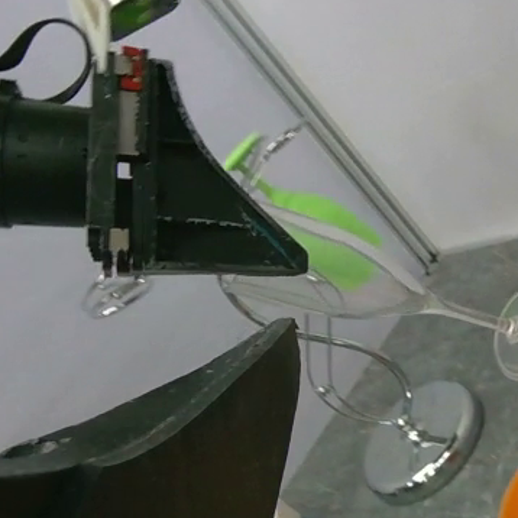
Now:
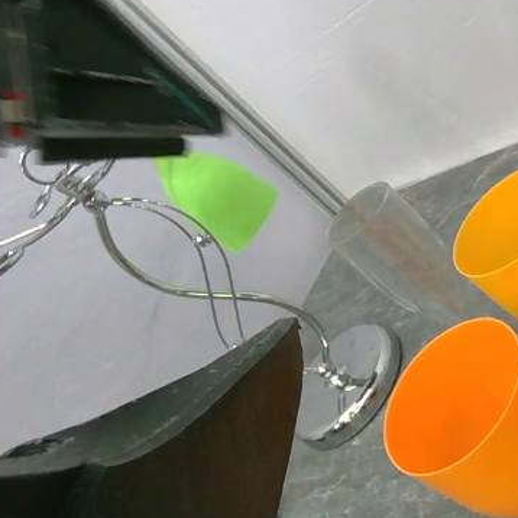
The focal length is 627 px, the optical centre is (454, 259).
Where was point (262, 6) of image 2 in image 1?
[383, 56]
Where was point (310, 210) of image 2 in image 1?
[396, 252]
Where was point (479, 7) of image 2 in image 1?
out of view
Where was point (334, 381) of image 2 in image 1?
[412, 436]
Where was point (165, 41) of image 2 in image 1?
[285, 78]
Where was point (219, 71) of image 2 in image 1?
[330, 111]
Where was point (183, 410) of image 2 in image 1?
on the gripper
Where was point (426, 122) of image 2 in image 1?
out of view
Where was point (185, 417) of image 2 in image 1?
on the gripper
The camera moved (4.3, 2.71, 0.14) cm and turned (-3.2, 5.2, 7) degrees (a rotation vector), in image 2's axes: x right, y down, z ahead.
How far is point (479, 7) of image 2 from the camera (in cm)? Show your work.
In image 1: out of view, so can't triangulate
Depth by eye ≈ 69.5 cm
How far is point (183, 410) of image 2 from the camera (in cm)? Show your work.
In image 1: it moves with the camera, so can't triangulate
Depth by eye ≈ 9.0 cm
